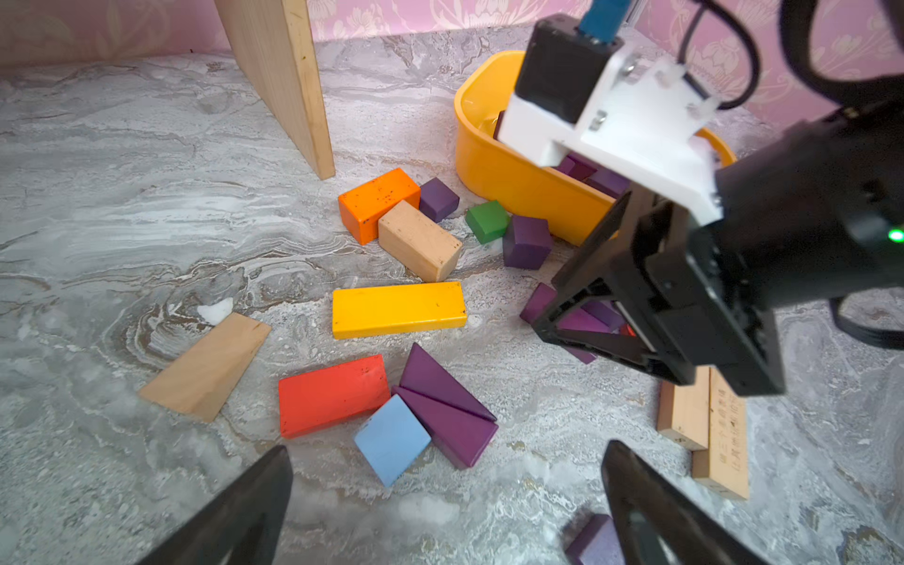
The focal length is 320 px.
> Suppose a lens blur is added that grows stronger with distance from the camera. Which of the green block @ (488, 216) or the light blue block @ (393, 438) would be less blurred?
The light blue block.
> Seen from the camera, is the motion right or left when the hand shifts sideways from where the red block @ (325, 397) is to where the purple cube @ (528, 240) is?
Right.
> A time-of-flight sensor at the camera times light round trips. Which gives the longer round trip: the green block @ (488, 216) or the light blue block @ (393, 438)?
The green block.
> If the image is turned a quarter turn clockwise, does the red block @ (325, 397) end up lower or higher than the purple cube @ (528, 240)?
Higher.
